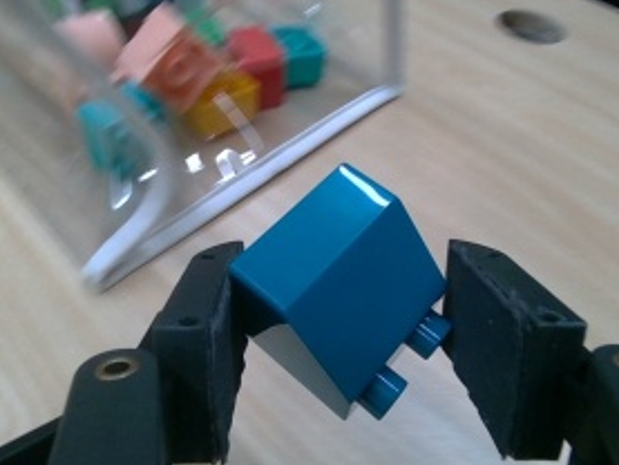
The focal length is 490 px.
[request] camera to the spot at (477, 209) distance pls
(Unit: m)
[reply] 0.237
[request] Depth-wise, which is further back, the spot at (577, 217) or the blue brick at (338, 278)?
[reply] spot at (577, 217)
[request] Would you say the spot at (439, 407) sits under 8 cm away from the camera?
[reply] Nope.
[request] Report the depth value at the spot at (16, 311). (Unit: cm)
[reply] 17.9
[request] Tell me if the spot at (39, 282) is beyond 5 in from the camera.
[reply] Yep.
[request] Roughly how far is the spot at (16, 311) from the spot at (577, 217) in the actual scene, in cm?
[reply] 25.2
